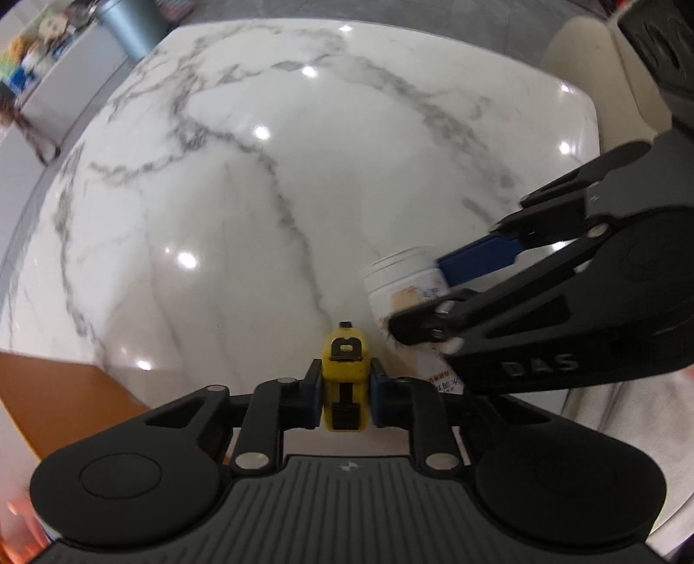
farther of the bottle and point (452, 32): Point (452, 32)
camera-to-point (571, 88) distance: 20.6 cm
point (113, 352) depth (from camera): 18.9 cm
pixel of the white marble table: (260, 195)
